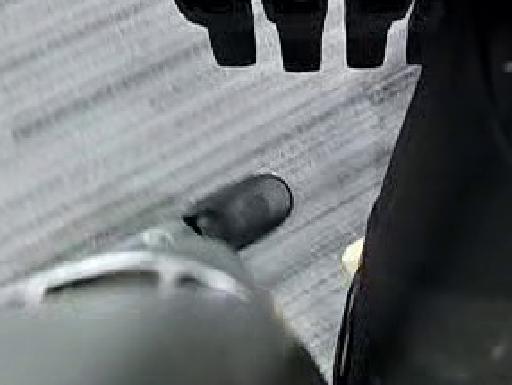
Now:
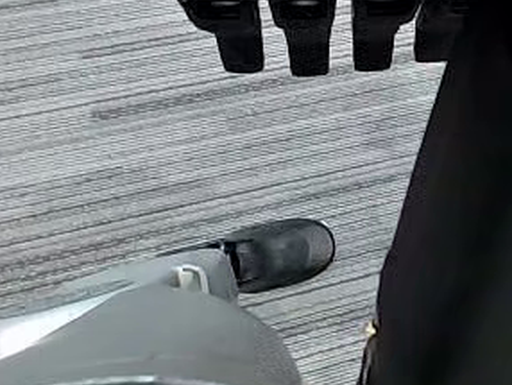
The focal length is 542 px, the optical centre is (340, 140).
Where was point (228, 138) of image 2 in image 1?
[156, 120]
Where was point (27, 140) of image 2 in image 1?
out of view
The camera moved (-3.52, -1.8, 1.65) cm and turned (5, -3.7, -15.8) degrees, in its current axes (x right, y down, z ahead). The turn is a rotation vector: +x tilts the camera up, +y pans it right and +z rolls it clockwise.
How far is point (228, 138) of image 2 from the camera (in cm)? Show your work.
Match in image 1: (156, 120)
Lens distortion: small
Corrected for the turn = (156, 120) rotated by (-5, 3.7, 15.8) degrees = (200, 123)
Shift in x = 200 - 228 = -28 px
Pixels from centre = 200 - 340 = -140 px
Depth = (focal length * move right - pixels from centre * move ahead) / shift = (542 * (-3.52) - (-140) * 1.65) / (-28) = (-1907.84 - (-231)) / (-28) = -1676.84 / (-28) = 59.9 cm
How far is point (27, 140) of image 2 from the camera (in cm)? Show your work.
Match in image 1: out of view, so can't triangulate
Depth ≈ 57.7 cm
